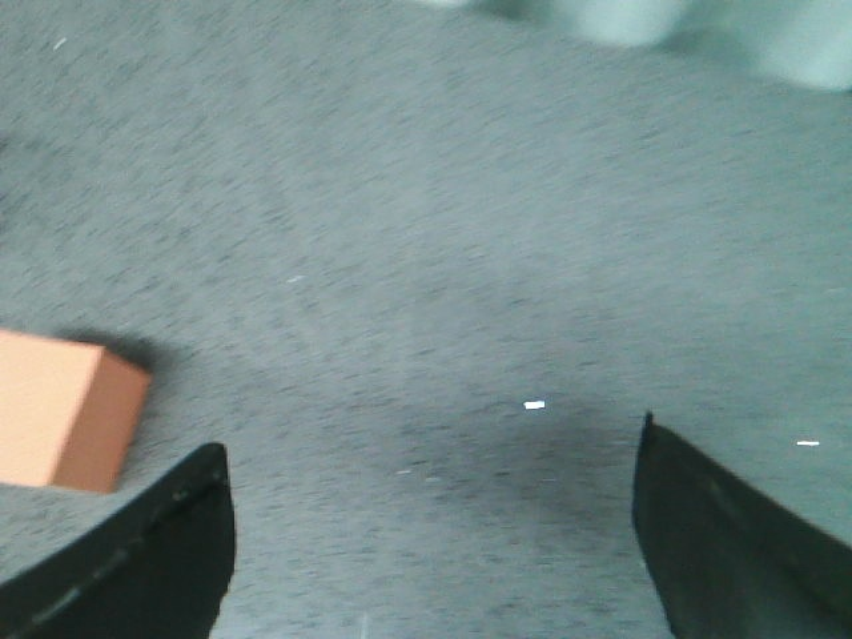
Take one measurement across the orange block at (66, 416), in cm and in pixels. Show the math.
Actual span ≈ 6.0 cm
Edge pixels: (56, 484), (77, 342)
Span in pixels = sqrt((77 - 56)^2 + (484 - 342)^2) = 144 px
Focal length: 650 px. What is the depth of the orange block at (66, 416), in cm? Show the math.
Depth = focal length * actual span / span in pixels = 650 * 6.0 / 144 = 27.1 cm
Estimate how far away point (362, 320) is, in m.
0.360
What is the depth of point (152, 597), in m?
0.083
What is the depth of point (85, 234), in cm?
36.8
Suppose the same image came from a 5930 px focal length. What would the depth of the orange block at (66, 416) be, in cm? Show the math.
Depth = focal length * actual span / span in pixels = 5930 * 6.0 / 144 = 247.1 cm
